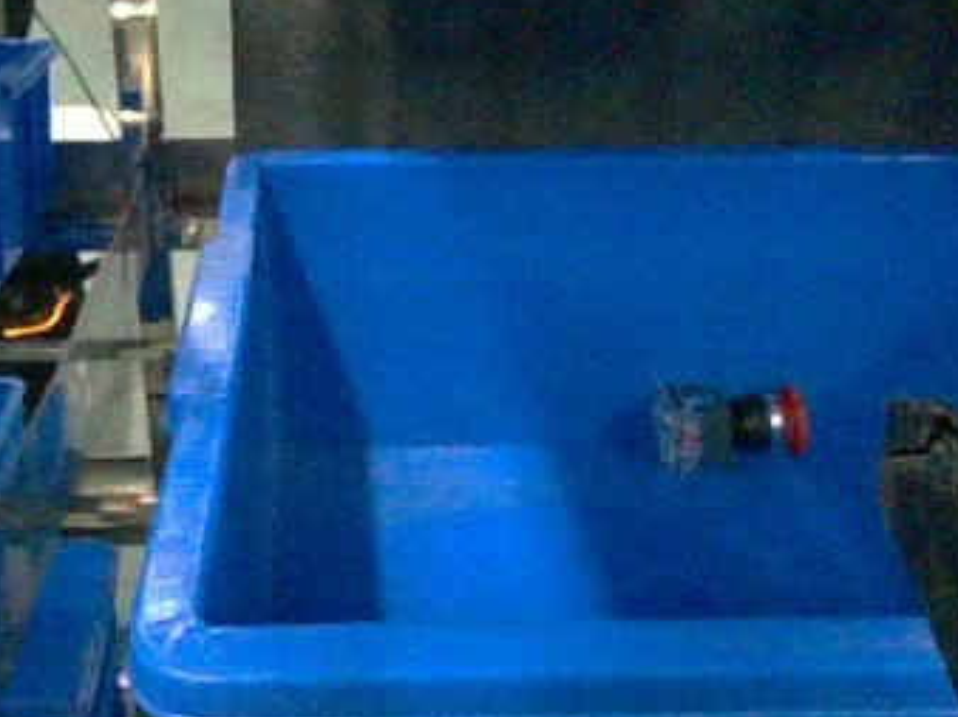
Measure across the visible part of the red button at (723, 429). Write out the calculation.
Actual size ~ 7.7 cm
Opposite edges: (653, 429), (809, 429)
Size in the image = 809 - 653 = 156 px
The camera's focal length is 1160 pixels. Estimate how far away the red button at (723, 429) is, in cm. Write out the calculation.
Distance = focal length * actual size / size in the image = 1160 * 7.7 / 156 = 57.3 cm
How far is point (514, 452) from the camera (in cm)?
60.9
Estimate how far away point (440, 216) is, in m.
0.57
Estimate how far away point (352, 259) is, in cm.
57.7
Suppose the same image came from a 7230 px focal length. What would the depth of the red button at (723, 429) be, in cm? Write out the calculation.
Distance = focal length * actual size / size in the image = 7230 * 7.7 / 156 = 356.9 cm
